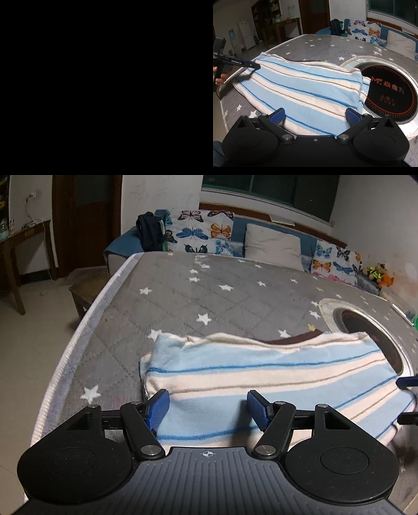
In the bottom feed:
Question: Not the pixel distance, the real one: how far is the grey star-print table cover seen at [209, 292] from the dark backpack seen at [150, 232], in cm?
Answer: around 104.0 cm

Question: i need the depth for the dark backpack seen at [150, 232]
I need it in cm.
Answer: around 107.9 cm

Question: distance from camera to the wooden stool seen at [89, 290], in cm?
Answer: around 85.0 cm

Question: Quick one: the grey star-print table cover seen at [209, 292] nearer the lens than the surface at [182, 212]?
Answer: yes

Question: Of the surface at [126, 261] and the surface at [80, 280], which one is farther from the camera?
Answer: the surface at [80, 280]

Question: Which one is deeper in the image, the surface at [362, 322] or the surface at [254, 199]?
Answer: the surface at [254, 199]

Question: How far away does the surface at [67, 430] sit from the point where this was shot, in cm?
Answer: around 6.4 cm

